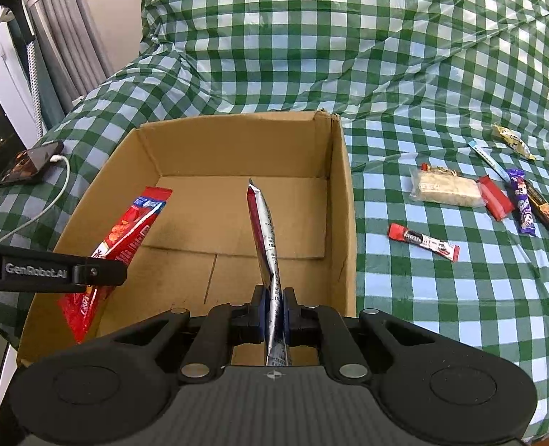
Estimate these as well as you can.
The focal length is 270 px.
Find the distance between the spot at pixel (272,322) and the camera.

10.5 centimeters

closer to camera: the red bar at (422,242) or the magenta-and-silver packet at (265,237)?

the magenta-and-silver packet

how far between the magenta-and-silver packet at (265,237) and the pale cake pack at (444,188)

31.2 centimeters

What's the z-distance of the spot at pixel (365,242) from the camera?

32.3 centimeters

Give me the depth of the pale cake pack at (444,188).

32.7 centimeters

I need to know which of the spot at pixel (398,214) and the spot at pixel (358,18) is farther from the camera.

the spot at pixel (358,18)

